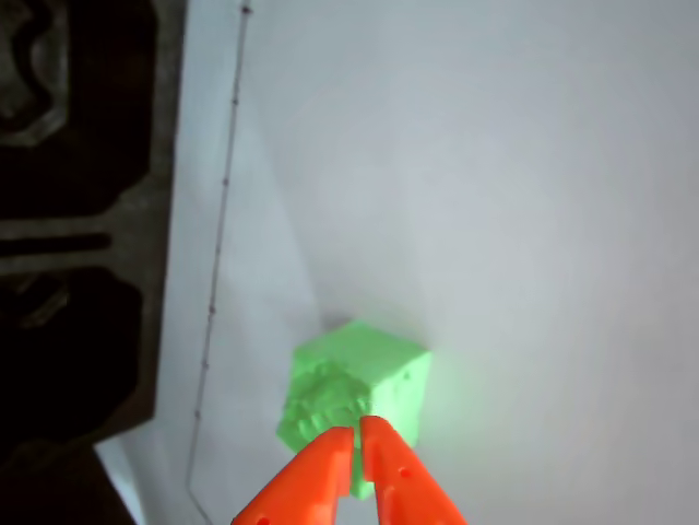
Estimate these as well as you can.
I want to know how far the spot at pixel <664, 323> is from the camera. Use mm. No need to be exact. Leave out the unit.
101
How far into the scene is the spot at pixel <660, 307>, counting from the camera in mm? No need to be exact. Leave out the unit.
102
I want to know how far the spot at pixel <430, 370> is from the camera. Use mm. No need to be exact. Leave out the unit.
151
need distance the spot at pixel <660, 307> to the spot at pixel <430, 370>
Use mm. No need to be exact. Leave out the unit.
77
